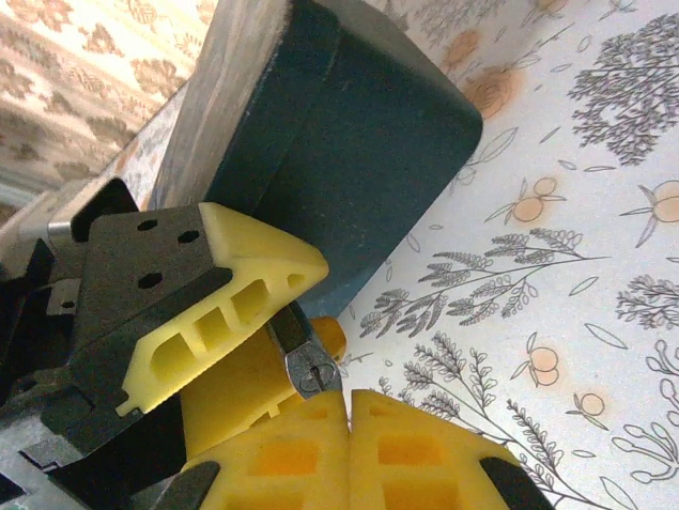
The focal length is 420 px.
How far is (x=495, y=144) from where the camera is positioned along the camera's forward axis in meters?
0.190

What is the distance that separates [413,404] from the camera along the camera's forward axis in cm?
17.9

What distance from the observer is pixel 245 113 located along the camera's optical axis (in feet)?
0.366

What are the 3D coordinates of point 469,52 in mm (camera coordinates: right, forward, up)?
(69, 217, 106)

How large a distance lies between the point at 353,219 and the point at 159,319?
71 millimetres

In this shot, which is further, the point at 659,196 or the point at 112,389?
the point at 659,196

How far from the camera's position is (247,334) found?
0.112 metres

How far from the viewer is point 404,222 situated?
5.93 inches

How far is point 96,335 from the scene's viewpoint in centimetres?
8.6

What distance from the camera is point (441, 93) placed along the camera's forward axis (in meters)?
0.123

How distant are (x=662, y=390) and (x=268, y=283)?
12.2 centimetres

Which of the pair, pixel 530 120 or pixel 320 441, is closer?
pixel 320 441

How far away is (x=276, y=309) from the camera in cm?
11.6

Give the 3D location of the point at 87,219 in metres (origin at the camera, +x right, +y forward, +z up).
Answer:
(-0.094, 0.154, 0.013)

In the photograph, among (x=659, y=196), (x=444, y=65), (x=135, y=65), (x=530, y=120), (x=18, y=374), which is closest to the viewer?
(x=18, y=374)

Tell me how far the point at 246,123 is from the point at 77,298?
6.2cm

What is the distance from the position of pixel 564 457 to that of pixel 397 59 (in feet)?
0.448

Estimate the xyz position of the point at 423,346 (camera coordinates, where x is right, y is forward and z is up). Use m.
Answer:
(0.037, 0.185, -0.041)

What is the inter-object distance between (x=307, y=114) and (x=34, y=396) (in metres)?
0.090

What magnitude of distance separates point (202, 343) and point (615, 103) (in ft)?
0.563

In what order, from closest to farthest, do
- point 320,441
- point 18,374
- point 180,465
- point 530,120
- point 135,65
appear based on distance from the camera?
point 320,441 → point 18,374 → point 180,465 → point 530,120 → point 135,65

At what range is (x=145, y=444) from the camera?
122mm

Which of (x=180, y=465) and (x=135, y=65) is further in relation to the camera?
(x=135, y=65)
